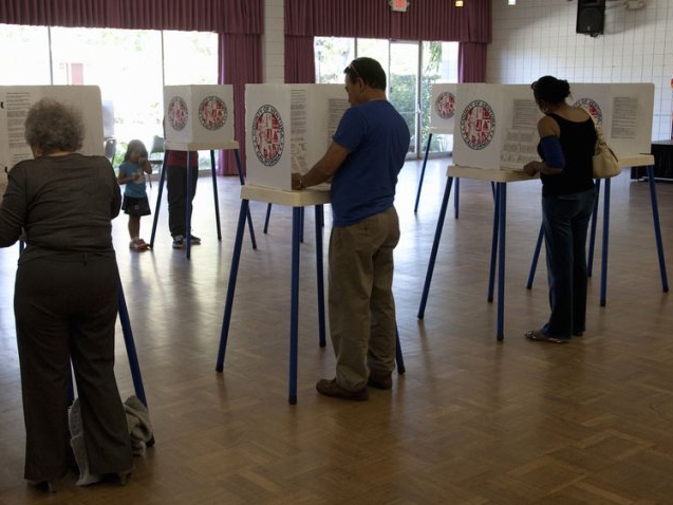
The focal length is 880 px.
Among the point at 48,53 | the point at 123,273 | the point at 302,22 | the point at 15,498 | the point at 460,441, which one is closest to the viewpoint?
the point at 15,498

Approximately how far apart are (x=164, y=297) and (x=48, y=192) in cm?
304

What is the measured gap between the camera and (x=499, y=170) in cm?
472

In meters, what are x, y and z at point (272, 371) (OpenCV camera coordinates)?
(-0.31, 0.57, 4.23)

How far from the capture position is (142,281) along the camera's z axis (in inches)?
240

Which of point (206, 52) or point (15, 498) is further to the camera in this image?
point (206, 52)

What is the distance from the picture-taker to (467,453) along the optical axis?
329 cm

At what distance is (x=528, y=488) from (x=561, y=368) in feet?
4.54

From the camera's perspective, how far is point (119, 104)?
12.2 meters

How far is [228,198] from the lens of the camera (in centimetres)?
1056

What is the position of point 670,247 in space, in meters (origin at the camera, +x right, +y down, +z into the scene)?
(2.76, -0.04, 7.43)

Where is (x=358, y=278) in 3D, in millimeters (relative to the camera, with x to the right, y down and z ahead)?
(92, 107, 3667)

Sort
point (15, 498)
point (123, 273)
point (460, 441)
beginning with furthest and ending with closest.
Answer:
1. point (123, 273)
2. point (460, 441)
3. point (15, 498)

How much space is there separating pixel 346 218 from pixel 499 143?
1446 millimetres

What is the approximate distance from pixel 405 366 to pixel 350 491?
139 cm

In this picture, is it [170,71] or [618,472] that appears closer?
[618,472]

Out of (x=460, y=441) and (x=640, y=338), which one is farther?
(x=640, y=338)

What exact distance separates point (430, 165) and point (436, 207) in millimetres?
5229

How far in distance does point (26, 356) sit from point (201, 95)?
4.46m

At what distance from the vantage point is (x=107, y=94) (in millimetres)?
11998

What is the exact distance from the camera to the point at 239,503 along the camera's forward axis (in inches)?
113

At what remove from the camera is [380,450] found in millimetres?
3312

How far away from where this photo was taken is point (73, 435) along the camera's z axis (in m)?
3.02
